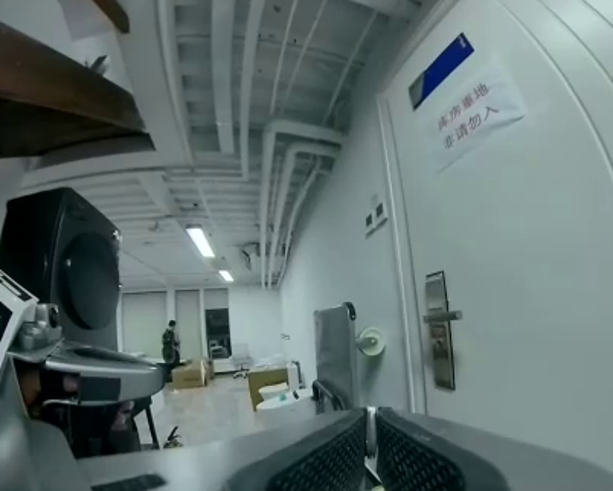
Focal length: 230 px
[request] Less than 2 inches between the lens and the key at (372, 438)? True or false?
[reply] False.
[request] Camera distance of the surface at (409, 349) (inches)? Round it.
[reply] The surface at (409, 349) sits about 26 inches away.
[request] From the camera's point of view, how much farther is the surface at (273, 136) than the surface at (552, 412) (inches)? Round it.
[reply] About 54 inches.
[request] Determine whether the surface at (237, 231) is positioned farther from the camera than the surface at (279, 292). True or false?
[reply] False.
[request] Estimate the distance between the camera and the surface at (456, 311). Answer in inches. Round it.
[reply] Around 16 inches.
